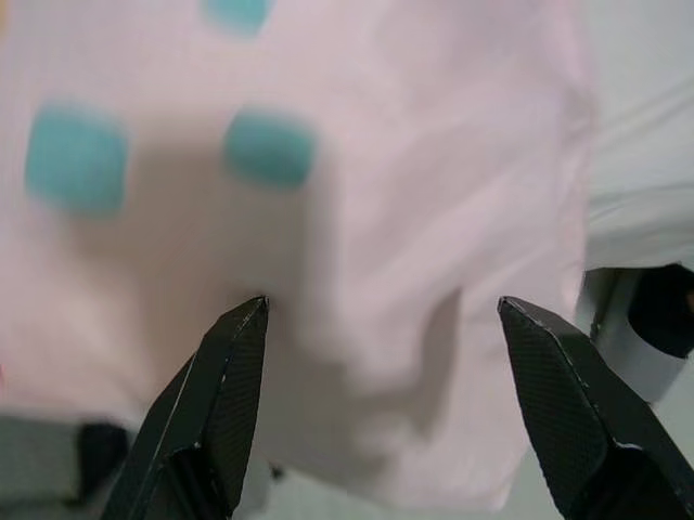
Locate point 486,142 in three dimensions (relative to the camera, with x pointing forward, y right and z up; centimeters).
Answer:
(12.3, 3.9, 3.1)

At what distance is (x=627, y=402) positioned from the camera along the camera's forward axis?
74 millimetres

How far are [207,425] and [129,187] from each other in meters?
0.060

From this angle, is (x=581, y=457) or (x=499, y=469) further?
(x=499, y=469)

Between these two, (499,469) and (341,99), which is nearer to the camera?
(341,99)

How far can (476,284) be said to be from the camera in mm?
133

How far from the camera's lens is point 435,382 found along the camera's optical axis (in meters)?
0.139

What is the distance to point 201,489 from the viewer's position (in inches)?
2.82

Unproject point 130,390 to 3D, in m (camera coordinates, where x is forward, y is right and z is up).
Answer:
(0.114, -0.056, -0.036)

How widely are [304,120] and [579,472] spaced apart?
91mm

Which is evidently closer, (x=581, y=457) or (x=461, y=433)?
(x=581, y=457)

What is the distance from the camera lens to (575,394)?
0.078m

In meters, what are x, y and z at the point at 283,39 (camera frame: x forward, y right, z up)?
(0.102, -0.015, 0.050)

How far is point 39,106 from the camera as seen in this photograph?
97mm

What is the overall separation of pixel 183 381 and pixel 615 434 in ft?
0.235

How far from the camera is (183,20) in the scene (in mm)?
97

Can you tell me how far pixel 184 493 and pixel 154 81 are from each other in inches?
3.27

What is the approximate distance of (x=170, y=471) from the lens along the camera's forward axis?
2.62 inches

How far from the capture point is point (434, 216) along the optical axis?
0.121 meters

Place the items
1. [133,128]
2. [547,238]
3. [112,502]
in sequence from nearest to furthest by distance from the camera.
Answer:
1. [112,502]
2. [133,128]
3. [547,238]

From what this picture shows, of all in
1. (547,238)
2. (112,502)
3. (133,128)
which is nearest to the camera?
(112,502)

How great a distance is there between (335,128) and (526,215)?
6.5 cm

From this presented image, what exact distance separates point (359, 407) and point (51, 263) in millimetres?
91
